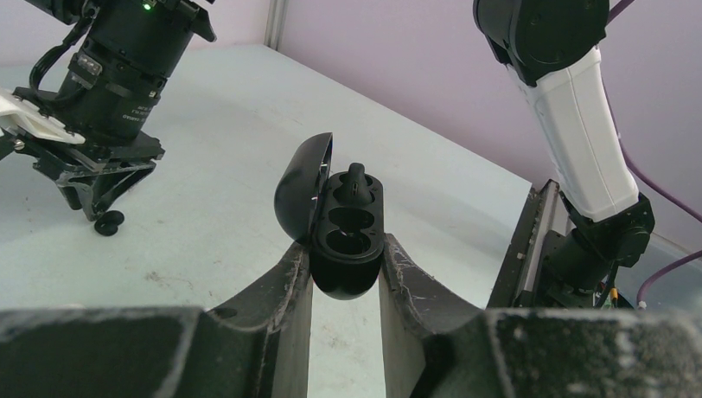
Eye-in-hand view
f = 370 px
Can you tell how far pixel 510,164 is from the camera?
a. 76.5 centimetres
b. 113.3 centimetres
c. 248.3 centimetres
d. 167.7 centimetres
a. 76.5 centimetres
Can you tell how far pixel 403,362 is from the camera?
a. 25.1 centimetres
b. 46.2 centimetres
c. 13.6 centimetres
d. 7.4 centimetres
d. 7.4 centimetres
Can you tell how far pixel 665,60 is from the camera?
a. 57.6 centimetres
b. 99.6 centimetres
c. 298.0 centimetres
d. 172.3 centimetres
a. 57.6 centimetres
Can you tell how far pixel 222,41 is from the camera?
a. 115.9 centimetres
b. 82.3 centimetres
b. 82.3 centimetres
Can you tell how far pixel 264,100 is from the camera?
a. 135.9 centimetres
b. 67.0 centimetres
b. 67.0 centimetres
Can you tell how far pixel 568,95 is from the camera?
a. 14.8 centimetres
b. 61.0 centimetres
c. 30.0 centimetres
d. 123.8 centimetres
c. 30.0 centimetres
